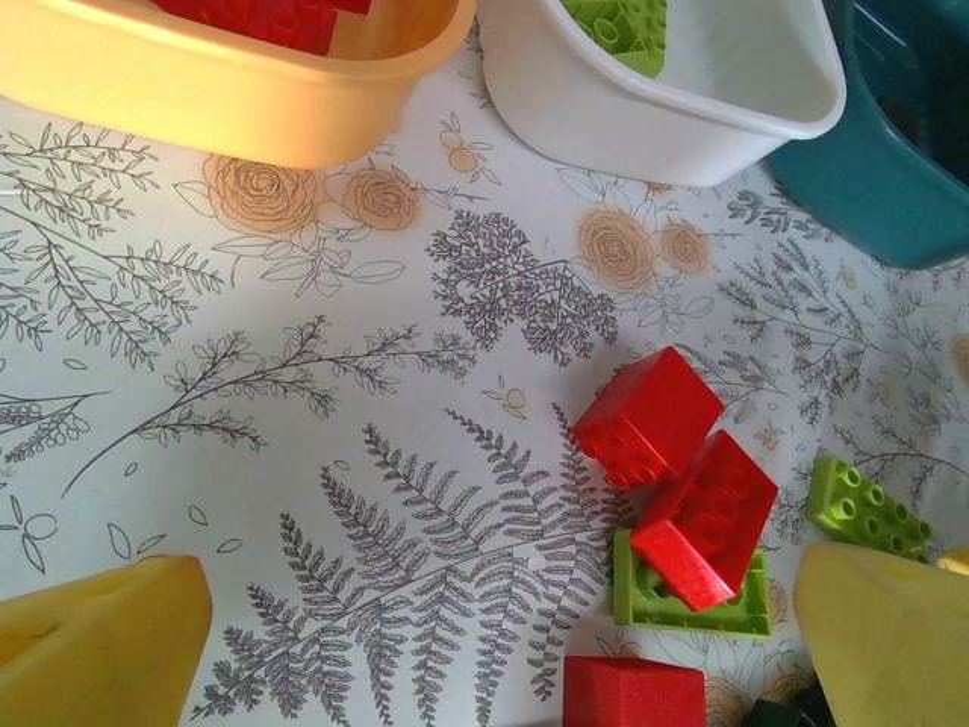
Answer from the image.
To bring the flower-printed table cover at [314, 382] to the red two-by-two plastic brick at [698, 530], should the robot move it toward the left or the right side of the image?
Right
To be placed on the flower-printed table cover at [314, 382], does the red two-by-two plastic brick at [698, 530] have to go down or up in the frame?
Up
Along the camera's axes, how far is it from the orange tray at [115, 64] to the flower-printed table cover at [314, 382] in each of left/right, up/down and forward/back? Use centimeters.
3.9 cm to the right; 8.3 cm down; 4.2 cm forward
